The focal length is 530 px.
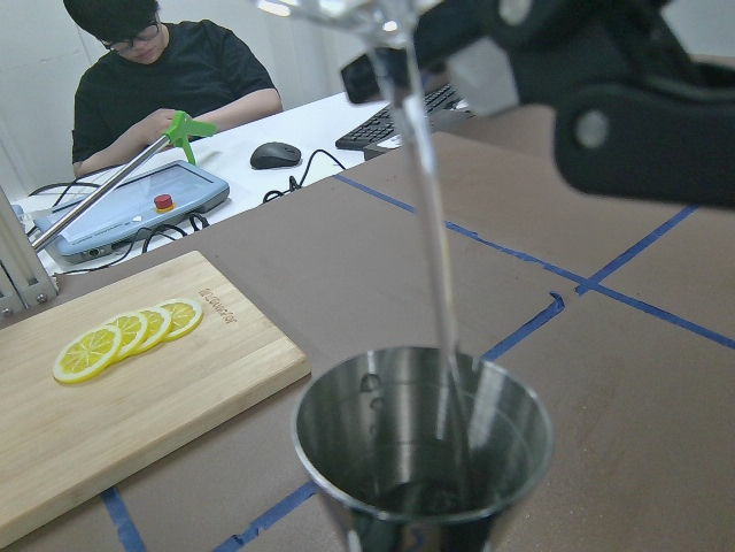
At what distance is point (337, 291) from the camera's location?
51.0 cm

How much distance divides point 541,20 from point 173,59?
5.033ft

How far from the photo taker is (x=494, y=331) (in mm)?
434

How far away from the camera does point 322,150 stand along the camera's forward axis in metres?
1.108

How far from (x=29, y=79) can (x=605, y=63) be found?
2.496 m

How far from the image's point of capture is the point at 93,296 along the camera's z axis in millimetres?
522

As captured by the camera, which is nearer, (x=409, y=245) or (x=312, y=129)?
(x=409, y=245)

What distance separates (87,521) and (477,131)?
708 mm

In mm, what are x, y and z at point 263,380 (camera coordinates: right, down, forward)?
(-78, 75, 396)

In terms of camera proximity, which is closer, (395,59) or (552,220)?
(395,59)

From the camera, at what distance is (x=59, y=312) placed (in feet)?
1.657

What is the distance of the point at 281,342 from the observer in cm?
42.9

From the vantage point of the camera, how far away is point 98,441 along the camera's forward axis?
364 mm

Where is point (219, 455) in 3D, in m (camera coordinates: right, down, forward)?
(-0.101, 0.120, 0.362)

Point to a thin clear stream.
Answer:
(427,230)

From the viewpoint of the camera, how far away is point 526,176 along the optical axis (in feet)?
2.195

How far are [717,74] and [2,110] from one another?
2502mm

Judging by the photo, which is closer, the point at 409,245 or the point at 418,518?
the point at 418,518
